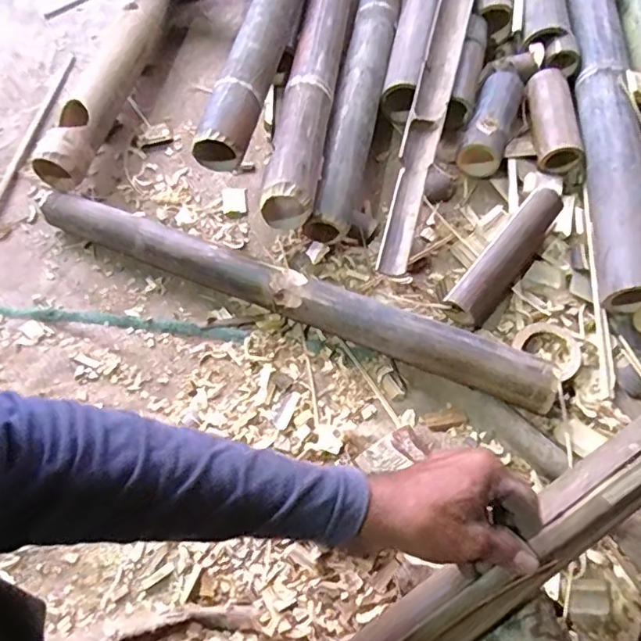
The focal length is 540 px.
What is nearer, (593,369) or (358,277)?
(593,369)

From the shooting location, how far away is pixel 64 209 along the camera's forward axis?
26.88 inches

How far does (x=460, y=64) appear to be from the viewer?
73.4 centimetres

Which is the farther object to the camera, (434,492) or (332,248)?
(332,248)

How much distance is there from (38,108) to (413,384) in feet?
2.303

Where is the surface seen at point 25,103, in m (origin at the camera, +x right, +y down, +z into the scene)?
(-0.458, -0.337, 0.846)

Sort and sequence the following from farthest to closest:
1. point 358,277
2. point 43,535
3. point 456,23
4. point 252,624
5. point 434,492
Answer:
point 456,23, point 358,277, point 252,624, point 434,492, point 43,535

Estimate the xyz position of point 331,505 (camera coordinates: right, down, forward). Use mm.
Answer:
(7, 118, 348)

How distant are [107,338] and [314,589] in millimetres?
369

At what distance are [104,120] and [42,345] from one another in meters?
0.320

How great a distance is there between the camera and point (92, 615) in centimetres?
52.9

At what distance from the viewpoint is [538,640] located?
0.451 m

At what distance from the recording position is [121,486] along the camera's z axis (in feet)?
1.028

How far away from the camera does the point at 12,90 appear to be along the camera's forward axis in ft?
2.773

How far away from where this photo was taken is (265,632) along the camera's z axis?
1.665 feet

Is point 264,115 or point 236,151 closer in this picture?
point 236,151

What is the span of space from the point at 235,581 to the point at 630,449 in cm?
37.8

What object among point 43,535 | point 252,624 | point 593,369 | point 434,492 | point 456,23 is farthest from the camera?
point 456,23

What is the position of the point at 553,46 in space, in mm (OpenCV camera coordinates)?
(320, -377, 751)

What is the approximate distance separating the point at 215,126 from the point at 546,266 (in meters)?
0.428

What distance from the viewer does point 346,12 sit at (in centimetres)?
80.7

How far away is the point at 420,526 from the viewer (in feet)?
1.157

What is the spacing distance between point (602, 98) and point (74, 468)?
2.452ft
